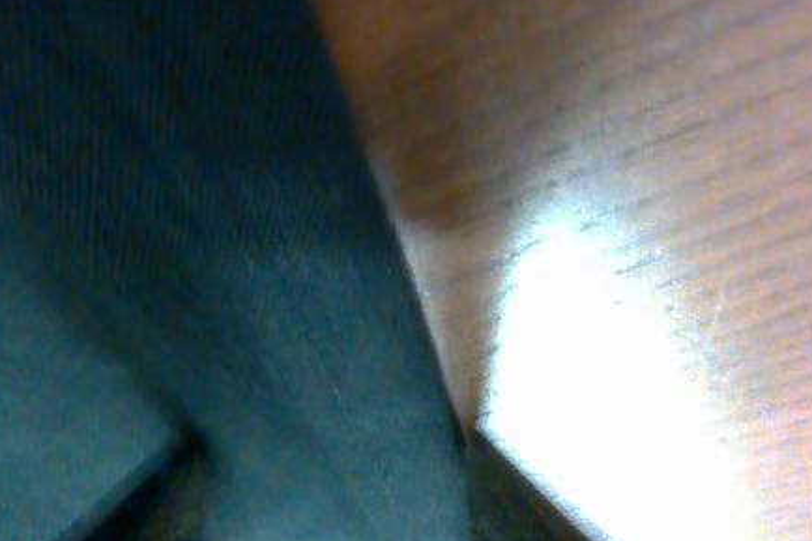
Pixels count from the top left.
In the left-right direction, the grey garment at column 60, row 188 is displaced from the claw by 29 millimetres to the left.
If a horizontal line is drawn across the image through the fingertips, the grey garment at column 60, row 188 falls above it.
